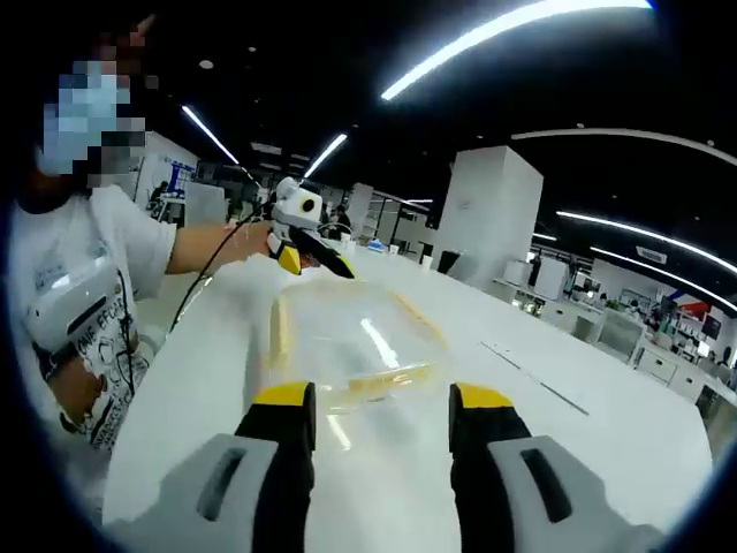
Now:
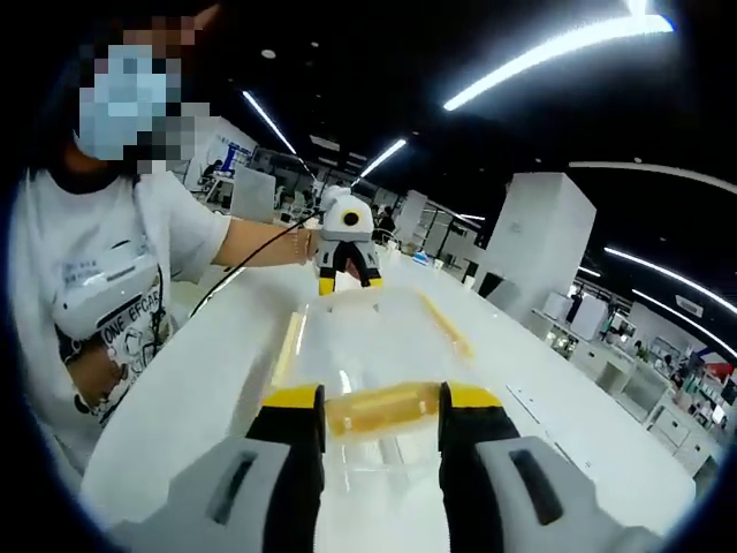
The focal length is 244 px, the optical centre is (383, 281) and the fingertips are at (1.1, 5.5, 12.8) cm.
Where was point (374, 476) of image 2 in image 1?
[372, 436]
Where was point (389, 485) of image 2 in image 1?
[387, 438]
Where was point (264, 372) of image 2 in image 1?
[257, 366]
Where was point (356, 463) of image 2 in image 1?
[352, 428]
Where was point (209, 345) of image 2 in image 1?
[196, 348]
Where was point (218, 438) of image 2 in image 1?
[210, 434]
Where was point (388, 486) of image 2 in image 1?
[386, 439]
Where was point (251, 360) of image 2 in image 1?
[242, 357]
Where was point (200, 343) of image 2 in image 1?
[187, 348]
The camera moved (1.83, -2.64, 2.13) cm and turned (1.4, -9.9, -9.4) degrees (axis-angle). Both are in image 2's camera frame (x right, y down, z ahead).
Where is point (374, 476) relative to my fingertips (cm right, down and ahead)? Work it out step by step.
Match in image 1: (372, 436)
Lens distortion: too large to triangulate
Depth by eye ≈ 17.2 cm
Right of the camera ≈ -0.8 cm
Down from the camera ≈ 18.1 cm
From the fingertips = (right, down, depth) - fingertips = (-0.8, 18.1, 17.2) - (1.1, 5.5, 12.8) = (-1.9, 12.6, 4.4) cm
Is that point where the fingertips would close? no
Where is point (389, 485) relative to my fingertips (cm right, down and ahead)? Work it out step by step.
Match in image 1: (387, 438)
Lens distortion: too large to triangulate
Depth by eye ≈ 16.5 cm
Right of the camera ≈ 0.6 cm
Down from the camera ≈ 18.8 cm
From the fingertips = (right, down, depth) - fingertips = (0.6, 18.8, 16.5) - (1.1, 5.5, 12.8) = (-0.5, 13.3, 3.7) cm
Is that point where the fingertips would close? no
